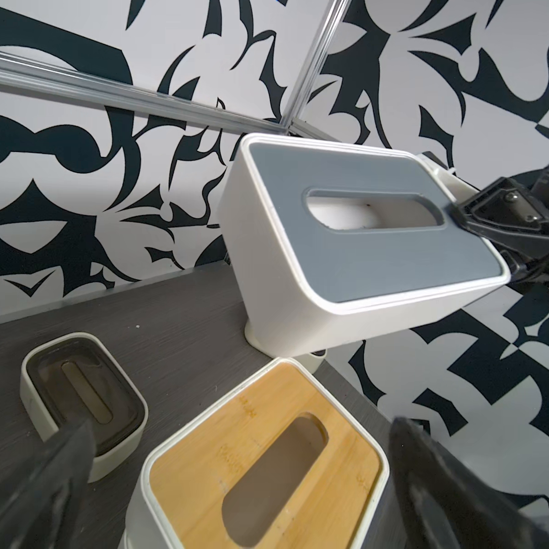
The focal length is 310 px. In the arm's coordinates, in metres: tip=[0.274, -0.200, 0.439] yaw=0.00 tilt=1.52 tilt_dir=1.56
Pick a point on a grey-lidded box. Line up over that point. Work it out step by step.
Grey-lidded box: at (369, 247)
Where the gripper would land: below the image
Gap right in the image ≈ 0.074 m
Gap up in the image ≈ 0.108 m
Image right, in the arm's axes = (cos(yaw), sin(yaw)) = (cos(0.00), sin(0.00)) = (1.000, 0.000)
Image up, in the arm's axes = (-sin(yaw), cos(yaw)) = (0.000, 1.000)
Move = gap right * image right + gap up * image up = 0.074 * (1.000, 0.000) + 0.108 * (0.000, 1.000) = (0.074, 0.108) m
Target = tip + move = (0.274, -0.200) + (0.074, 0.108) = (0.348, -0.092) m
Distance to move = sqrt(0.074^2 + 0.108^2) = 0.131 m
Lined up to begin with (within 0.02 m)? 0.131 >= 0.02, so no
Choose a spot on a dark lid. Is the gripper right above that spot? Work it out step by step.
Dark lid: at (82, 395)
Where the gripper would land: below the image
Gap right in the image ≈ -0.111 m
Gap up in the image ≈ 0.245 m
Image right, in the arm's axes = (cos(yaw), sin(yaw)) = (cos(0.00), sin(0.00)) = (1.000, 0.000)
Image up, in the arm's axes = (-sin(yaw), cos(yaw)) = (0.000, 1.000)
Move = gap right * image right + gap up * image up = -0.111 * (1.000, 0.000) + 0.245 * (0.000, 1.000) = (-0.111, 0.245) m
Target = tip + move = (0.274, -0.200) + (-0.111, 0.245) = (0.163, 0.045) m
Distance to move = sqrt((-0.111)^2 + 0.245^2) = 0.269 m
Lined up (within 0.02 m)? 0.269 >= 0.02, so no
